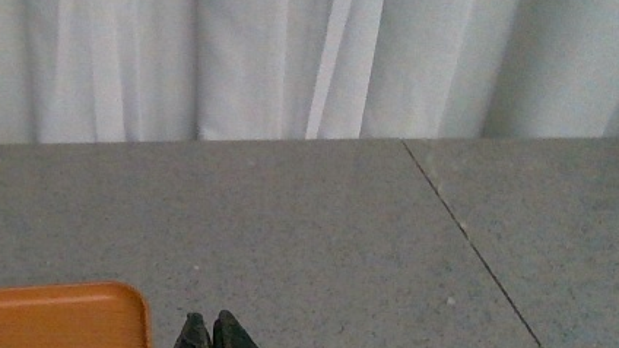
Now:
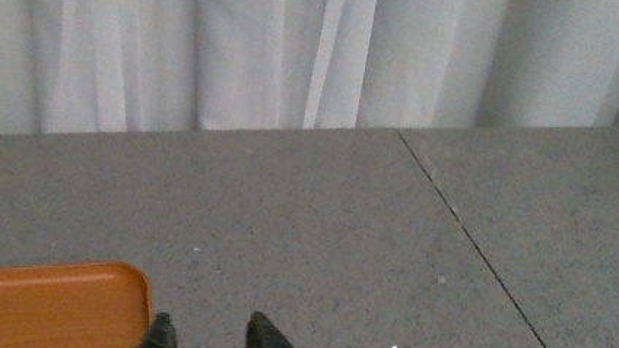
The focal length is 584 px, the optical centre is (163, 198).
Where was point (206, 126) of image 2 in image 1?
[206, 137]
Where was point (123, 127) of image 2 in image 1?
[121, 138]
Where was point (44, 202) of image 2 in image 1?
[39, 216]
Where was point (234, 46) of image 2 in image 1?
[235, 54]
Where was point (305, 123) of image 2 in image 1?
[308, 134]
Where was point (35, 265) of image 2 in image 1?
[30, 284]
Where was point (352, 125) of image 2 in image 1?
[356, 135]
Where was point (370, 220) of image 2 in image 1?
[375, 236]
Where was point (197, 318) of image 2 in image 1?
hidden
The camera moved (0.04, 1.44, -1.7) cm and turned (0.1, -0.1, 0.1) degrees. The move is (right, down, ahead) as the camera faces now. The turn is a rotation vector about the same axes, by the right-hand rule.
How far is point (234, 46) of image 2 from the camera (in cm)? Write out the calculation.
Match in image 1: (235, 54)
Lens distortion: small
Without the rotation = (235, 54) rotated by (-0.1, 0.1, -0.1) degrees = (236, 55)
Disparity in y = 55 - 46 = 9 px, too small to triangulate
Depth ≈ 61.1 cm
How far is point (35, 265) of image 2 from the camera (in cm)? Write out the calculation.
Match in image 1: (30, 284)
Lens distortion: small
Without the rotation = (30, 284) rotated by (-0.1, 0.1, -0.1) degrees = (31, 285)
Disparity in y = 285 - 265 = 20 px
Pixels from centre = 285 - 198 = 87 px
Depth = (focal length * move down - pixels from centre * move ahead) / disparity = (584 * 1.44 - 87 * (-1.7)) / 20 = (840.96 - (-147.9)) / 20 = 988.86 / 20 = 49.4 cm
